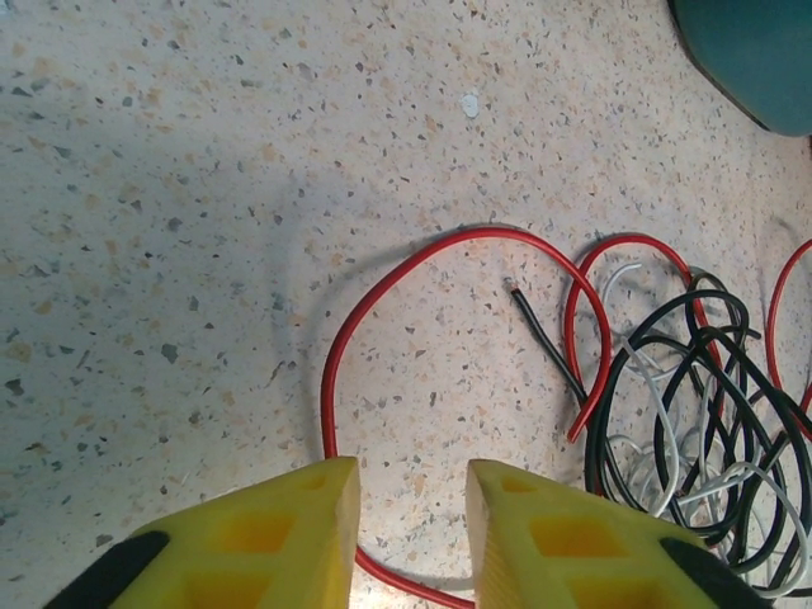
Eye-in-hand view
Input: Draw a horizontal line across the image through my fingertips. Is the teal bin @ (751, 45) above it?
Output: Yes.
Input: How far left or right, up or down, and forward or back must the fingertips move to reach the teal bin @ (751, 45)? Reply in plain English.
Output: 14.5 cm right, 7.6 cm up and 17.4 cm forward in the gripper frame.
